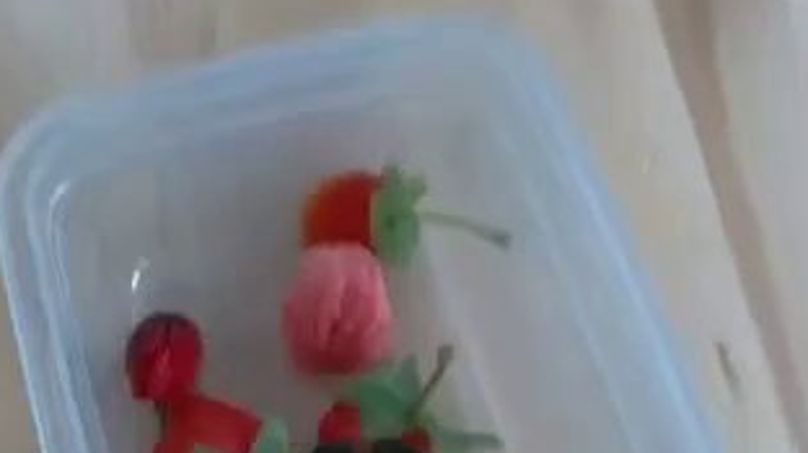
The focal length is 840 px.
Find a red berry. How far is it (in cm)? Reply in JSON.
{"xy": [164, 342], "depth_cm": 19.8}
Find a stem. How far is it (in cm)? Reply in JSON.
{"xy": [498, 236], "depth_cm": 21.0}
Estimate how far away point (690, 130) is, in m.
0.25
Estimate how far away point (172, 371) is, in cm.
19.7
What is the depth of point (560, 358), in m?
0.22
